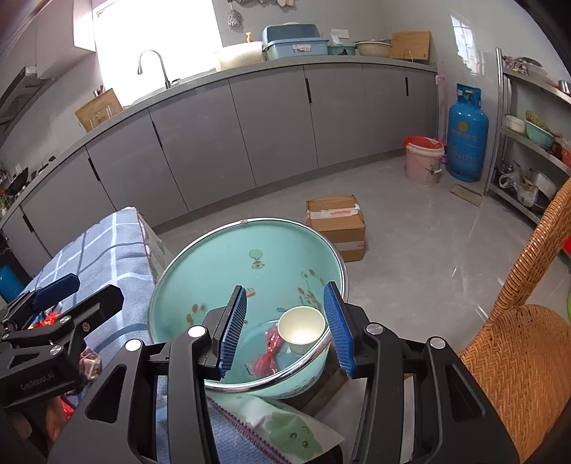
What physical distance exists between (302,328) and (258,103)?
107.0 centimetres

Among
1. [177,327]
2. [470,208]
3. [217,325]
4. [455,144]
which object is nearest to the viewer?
[217,325]

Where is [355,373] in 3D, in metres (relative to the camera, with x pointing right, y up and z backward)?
(0.026, -0.049, -0.064)

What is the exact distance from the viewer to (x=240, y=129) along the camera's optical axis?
41.05 inches

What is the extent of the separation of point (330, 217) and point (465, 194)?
101.2cm

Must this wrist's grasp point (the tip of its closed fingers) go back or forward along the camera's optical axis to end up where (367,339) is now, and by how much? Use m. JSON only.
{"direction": "back", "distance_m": 0.058}

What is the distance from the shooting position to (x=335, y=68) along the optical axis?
0.963 metres

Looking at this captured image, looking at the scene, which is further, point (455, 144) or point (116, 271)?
point (455, 144)

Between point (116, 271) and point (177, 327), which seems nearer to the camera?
point (177, 327)

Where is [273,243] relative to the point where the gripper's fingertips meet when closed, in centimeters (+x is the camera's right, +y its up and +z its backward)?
(-1.4, 2.4, -18.1)

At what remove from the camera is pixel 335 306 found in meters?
0.098

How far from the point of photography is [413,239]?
0.858m

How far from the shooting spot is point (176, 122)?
0.903 metres

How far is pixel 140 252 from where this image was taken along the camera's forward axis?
0.318m

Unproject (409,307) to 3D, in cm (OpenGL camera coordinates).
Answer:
(43.2, -25.1, -63.4)

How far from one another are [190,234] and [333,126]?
3.454 ft

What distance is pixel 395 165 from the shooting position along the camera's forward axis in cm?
138.2

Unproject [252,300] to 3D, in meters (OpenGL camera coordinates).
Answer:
(-0.052, -0.116, -0.373)

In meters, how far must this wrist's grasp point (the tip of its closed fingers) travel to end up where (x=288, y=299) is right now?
0.260

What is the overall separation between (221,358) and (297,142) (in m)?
1.259

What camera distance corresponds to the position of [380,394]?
0.045m

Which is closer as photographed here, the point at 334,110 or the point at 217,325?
the point at 217,325

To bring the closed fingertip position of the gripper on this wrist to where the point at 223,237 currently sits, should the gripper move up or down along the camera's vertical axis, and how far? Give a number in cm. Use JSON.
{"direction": "up", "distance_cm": 3.1}

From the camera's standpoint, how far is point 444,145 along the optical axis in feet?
3.994

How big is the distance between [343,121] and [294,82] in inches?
15.46

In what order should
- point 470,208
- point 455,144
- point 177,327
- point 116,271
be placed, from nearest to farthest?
point 177,327 < point 116,271 < point 470,208 < point 455,144

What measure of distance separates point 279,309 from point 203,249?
0.637 feet
